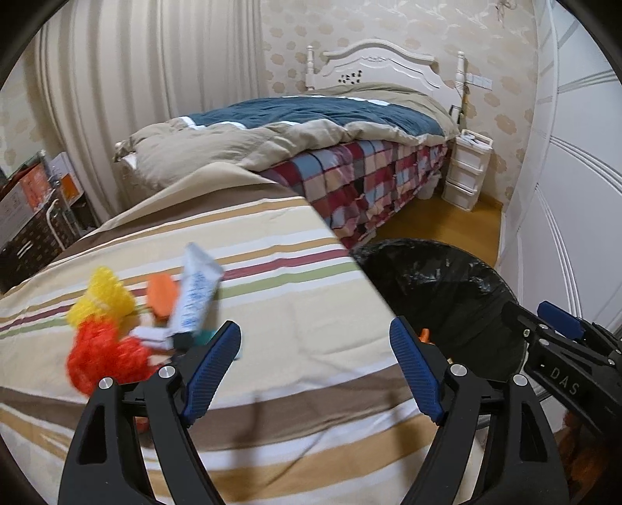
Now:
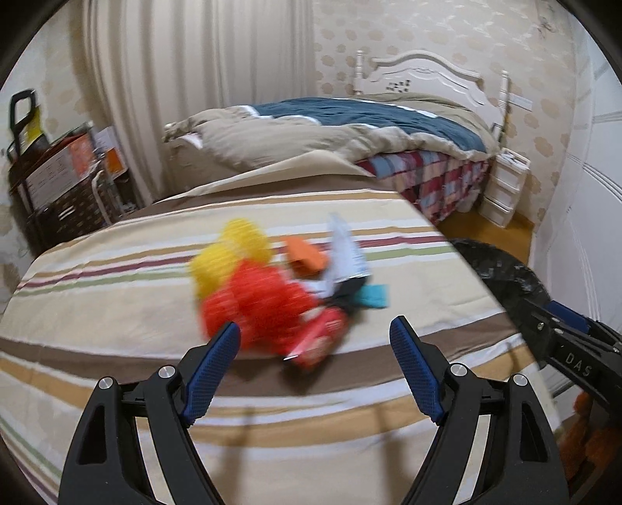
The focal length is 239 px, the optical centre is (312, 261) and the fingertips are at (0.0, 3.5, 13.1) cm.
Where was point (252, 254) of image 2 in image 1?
[110, 303]
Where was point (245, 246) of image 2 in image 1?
[104, 296]
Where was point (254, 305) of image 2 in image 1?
[88, 364]
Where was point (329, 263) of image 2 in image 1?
[175, 308]
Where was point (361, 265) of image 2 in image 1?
[190, 315]
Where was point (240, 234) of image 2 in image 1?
[101, 283]
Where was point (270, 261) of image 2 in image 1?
[134, 305]
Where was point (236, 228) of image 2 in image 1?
[98, 277]
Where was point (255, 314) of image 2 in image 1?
[90, 372]
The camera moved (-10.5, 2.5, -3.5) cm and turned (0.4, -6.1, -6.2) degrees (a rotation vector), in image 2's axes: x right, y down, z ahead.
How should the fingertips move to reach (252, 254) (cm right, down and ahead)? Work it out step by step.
In image 1: (110, 303)
Lens distortion: too large to triangulate
Depth by eye ≈ 19.5 cm
Right of the camera = (x − centre x) × depth / focal length = (252 − 312) × 19.5 / 239 = -4.9 cm
Down from the camera = (y − centre y) × depth / focal length = (254 − 261) × 19.5 / 239 = -0.6 cm
From the fingertips = (right, down, depth) − fingertips = (-4.9, -0.6, 19.5) − (0.0, 3.5, 13.1) = (-4.9, -4.1, 6.4) cm
Is that point where the fingertips would close? no
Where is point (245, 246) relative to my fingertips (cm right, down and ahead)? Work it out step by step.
In image 1: (104, 296)
Lens distortion: too large to triangulate
Depth by eye ≈ 19.1 cm
Right of the camera = (x − centre x) × depth / focal length = (245 − 312) × 19.1 / 239 = -5.4 cm
Down from the camera = (y − centre y) × depth / focal length = (246 − 261) × 19.1 / 239 = -1.2 cm
From the fingertips = (right, down, depth) − fingertips = (-5.4, -1.2, 19.1) − (0.0, 3.5, 13.1) = (-5.4, -4.7, 6.0) cm
Is that point where the fingertips would close? no
